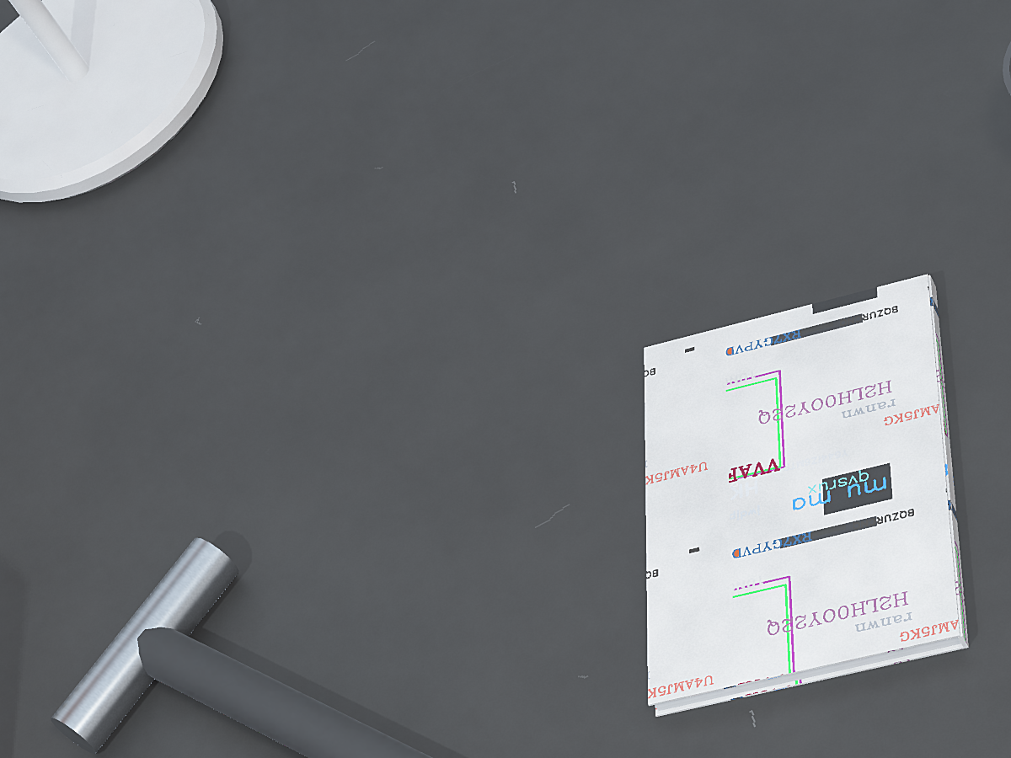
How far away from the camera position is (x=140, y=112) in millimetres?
1776

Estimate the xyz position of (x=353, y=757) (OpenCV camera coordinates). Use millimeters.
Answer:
(-67, 166, 1420)

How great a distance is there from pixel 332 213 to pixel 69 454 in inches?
7.29

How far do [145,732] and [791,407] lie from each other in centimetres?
33.8

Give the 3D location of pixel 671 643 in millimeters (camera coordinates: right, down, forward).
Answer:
(72, 115, 1407)

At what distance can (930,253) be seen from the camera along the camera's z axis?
4.929 ft

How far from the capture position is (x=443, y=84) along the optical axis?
1.717 m

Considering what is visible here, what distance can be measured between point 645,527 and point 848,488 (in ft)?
0.330

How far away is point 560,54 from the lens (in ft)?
5.559

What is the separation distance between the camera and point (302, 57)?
177.9cm

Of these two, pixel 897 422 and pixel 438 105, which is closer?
pixel 897 422

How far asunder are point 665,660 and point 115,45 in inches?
23.49

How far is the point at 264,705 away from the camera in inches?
57.42

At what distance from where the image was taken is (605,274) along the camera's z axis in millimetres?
1579

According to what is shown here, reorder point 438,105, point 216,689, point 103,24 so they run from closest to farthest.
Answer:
point 216,689 → point 438,105 → point 103,24

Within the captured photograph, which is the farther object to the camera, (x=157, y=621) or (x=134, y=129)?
(x=134, y=129)

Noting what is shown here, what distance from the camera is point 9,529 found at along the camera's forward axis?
1.636m
